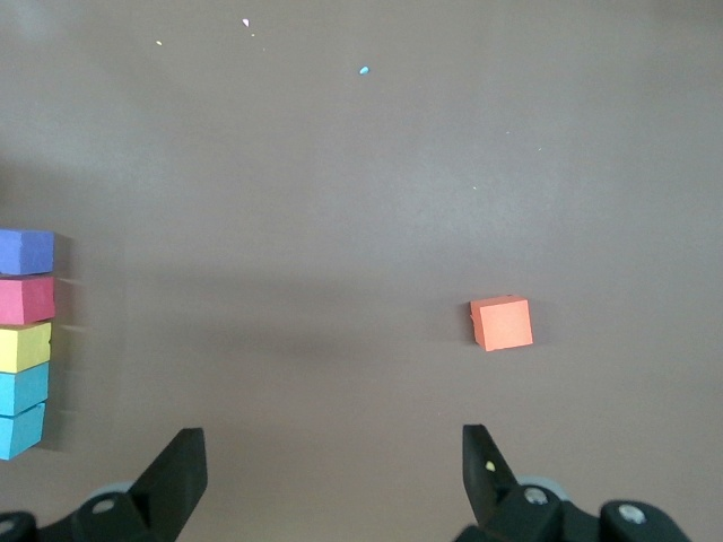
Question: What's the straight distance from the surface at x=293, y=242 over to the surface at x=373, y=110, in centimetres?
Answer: Roughly 21 centimetres.

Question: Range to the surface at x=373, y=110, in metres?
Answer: I'd estimate 0.60 metres.

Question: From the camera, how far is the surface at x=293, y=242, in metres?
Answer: Its depth is about 0.62 metres.

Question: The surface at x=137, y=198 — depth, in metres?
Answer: It's about 0.63 metres away.

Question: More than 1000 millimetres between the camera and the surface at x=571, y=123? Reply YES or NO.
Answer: NO

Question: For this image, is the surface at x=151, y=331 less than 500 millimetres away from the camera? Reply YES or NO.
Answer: NO

